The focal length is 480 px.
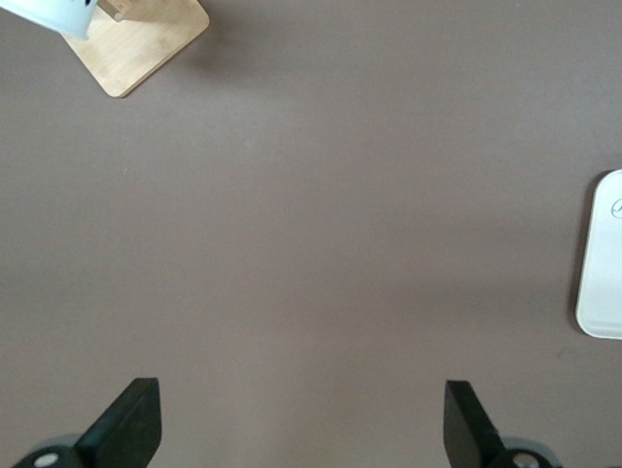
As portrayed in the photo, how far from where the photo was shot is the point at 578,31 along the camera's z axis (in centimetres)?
56.9

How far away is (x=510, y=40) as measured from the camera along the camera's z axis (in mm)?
577

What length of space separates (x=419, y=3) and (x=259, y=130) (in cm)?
25.2

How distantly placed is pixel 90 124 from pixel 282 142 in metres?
0.25

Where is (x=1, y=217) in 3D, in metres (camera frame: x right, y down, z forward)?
(-0.413, -0.022, 0.660)

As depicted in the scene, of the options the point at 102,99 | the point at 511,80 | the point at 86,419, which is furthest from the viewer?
the point at 86,419

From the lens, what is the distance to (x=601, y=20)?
1.855ft

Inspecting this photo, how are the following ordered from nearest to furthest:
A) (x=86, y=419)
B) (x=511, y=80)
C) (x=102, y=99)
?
1. (x=511, y=80)
2. (x=102, y=99)
3. (x=86, y=419)

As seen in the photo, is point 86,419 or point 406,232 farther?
point 86,419

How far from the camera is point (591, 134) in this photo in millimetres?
587

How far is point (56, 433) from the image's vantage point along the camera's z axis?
2.315 ft

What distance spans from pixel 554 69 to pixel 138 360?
2.182 feet

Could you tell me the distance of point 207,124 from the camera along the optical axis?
0.62 m

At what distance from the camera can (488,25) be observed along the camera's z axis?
1.891 feet

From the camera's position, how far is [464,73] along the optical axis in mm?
587

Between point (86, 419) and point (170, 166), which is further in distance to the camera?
point (86, 419)

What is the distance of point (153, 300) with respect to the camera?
0.66m

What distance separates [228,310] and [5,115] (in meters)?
0.39

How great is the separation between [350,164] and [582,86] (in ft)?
1.00

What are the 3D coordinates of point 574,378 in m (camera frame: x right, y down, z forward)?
(0.356, 0.196, 0.638)

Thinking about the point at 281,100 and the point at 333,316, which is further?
the point at 333,316

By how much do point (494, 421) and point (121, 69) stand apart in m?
0.68

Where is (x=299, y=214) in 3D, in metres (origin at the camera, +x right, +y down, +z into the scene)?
(-0.014, -0.026, 0.631)
